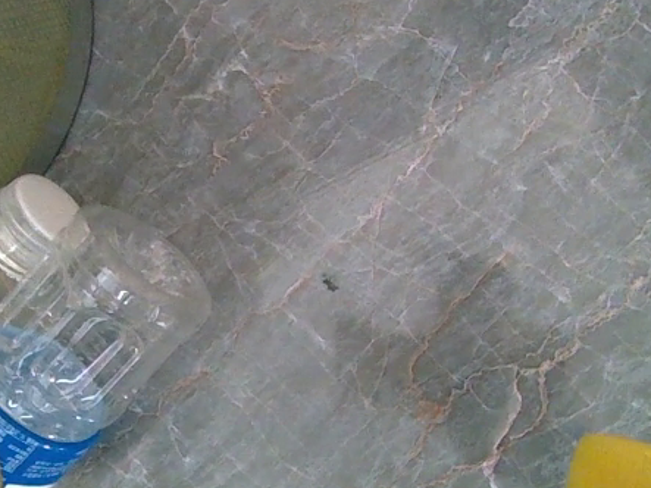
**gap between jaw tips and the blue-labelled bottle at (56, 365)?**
~136 mm

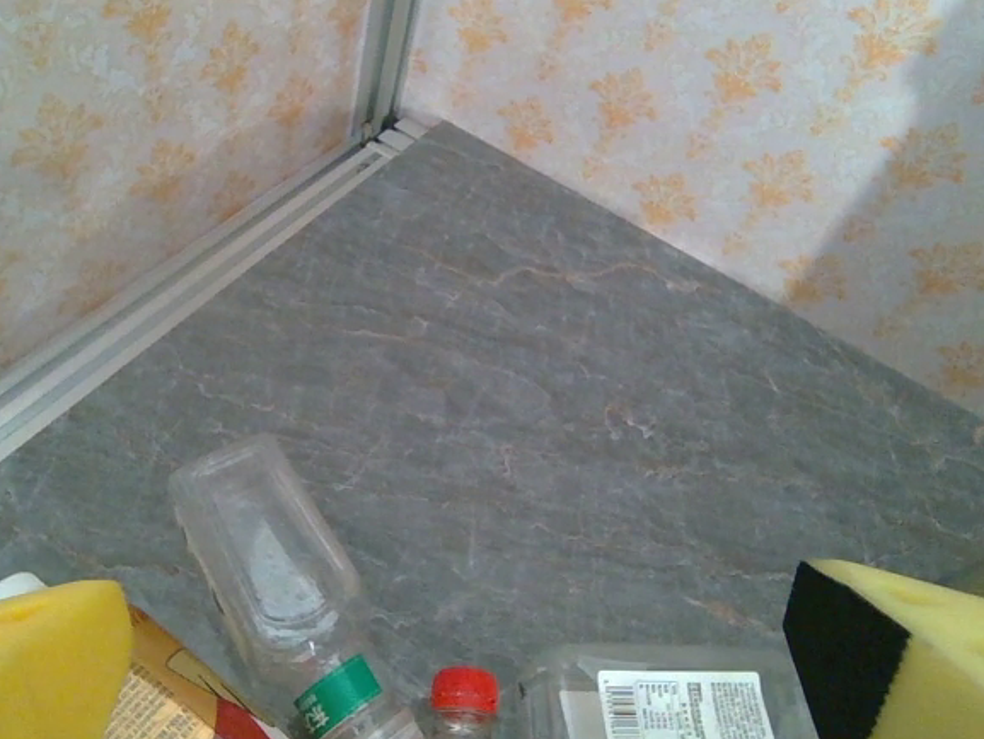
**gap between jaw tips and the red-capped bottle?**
~232 mm

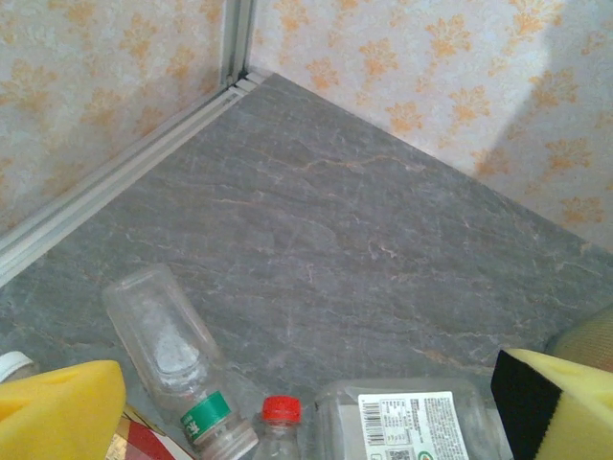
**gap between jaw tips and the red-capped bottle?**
~216 mm

